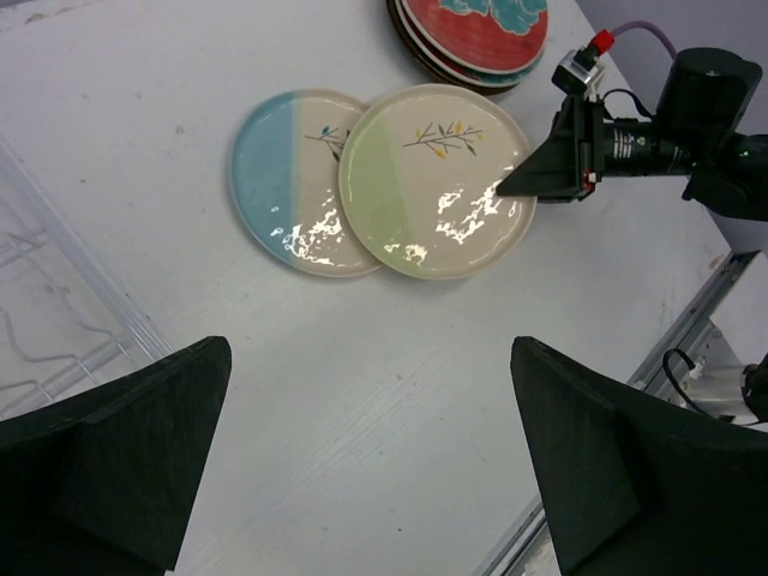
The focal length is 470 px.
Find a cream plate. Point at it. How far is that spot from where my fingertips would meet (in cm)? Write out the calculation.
Where the fingertips would meet: at (368, 346), depth ~ 14.9 cm
Cream plate: at (427, 156), depth ~ 50.8 cm
Ahead = object depth - fingertip depth = 50.8 - 14.9 = 35.9 cm
Right of the fingertips ~ 5.0 cm
Down from the fingertips ~ -16.6 cm
Total distance = sqrt(ahead**2 + right**2 + down**2) = sqrt(35.9**2 + 5.0**2 + (-16.6)**2) = 39.9 cm
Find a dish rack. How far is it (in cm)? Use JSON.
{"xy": [76, 335], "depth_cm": 38.4}
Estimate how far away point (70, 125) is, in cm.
40.9
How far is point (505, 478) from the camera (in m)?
0.516
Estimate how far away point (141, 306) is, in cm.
40.7
